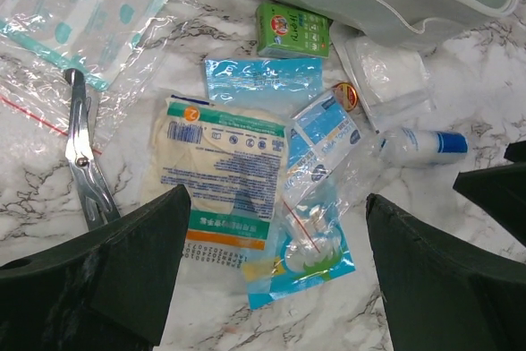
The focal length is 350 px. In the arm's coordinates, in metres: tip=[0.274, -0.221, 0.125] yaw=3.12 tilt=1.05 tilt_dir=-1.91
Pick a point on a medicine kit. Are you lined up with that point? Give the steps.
Medicine kit: at (376, 3)
Where the gripper would land if lowered vertically: (208, 199)
Error right in the image ≈ 0.093 m
Error up in the image ≈ 0.132 m
Image right, in the arm's axes = (cos(yaw), sin(yaw)) = (cos(3.12), sin(3.12)) = (-1.000, 0.022)
Image up, in the arm's axes = (-sin(yaw), cos(yaw)) = (-0.022, -1.000)
Move = error right × image right + error up × image up = 0.093 × (-1.000, 0.022) + 0.132 × (-0.022, -1.000) = (-0.096, -0.130) m
Goal = tip + move = (0.274, -0.221) + (-0.096, -0.130) = (0.178, -0.351) m
Distance to move = √((-0.096)² + (-0.130)²) = 0.162 m
Lined up (within 0.02 m)? 0.162 ≥ 0.02, so no
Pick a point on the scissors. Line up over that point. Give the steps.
Scissors: at (83, 150)
Where the gripper would land if lowered vertically: (208, 199)
Error right in the image ≈ -0.075 m
Error up in the image ≈ 0.029 m
Image right, in the arm's axes = (cos(yaw), sin(yaw)) = (cos(3.12), sin(3.12)) = (-1.000, 0.022)
Image up, in the arm's axes = (-sin(yaw), cos(yaw)) = (-0.022, -1.000)
Move = error right × image right + error up × image up = -0.075 × (-1.000, 0.022) + 0.029 × (-0.022, -1.000) = (0.074, -0.031) m
Goal = tip + move = (0.274, -0.221) + (0.074, -0.031) = (0.348, -0.252) m
Distance to move = √(0.074² + (-0.031)²) = 0.080 m
Lined up already (within 0.02 m)? 0.080 ≥ 0.02, so no
